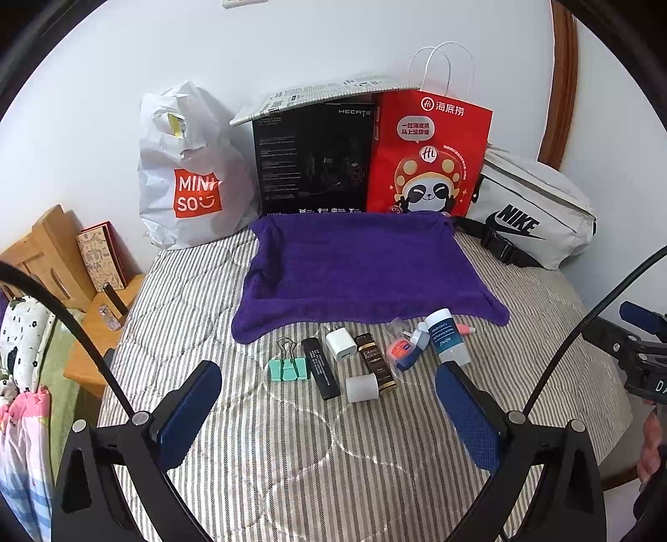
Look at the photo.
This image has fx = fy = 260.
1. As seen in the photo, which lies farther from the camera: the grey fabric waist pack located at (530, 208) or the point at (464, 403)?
grey fabric waist pack located at (530, 208)
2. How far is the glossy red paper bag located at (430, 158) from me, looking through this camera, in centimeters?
40.7
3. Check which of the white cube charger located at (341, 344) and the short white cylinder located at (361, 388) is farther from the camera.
white cube charger
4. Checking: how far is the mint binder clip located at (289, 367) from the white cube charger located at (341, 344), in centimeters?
6.5
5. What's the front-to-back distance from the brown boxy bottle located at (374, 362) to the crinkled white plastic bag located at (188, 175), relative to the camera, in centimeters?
5.0
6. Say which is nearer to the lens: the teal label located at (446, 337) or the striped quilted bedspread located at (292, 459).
striped quilted bedspread
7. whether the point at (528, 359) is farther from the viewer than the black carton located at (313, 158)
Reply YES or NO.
NO
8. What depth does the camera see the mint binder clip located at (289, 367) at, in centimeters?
27.9
